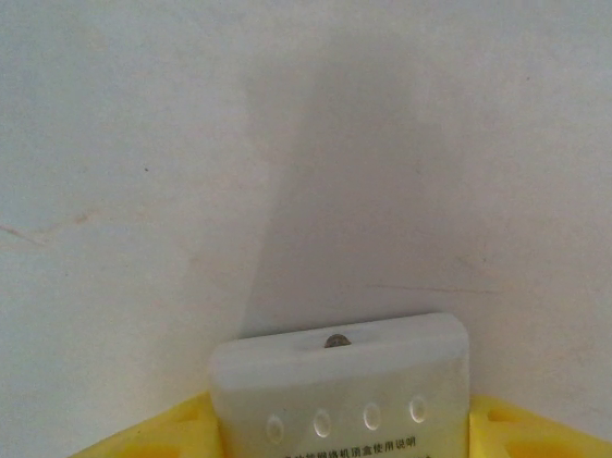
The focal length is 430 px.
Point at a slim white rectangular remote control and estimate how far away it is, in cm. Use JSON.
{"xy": [344, 419], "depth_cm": 7.8}
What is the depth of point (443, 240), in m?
0.083
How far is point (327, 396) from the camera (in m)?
0.077
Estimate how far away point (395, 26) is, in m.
0.071
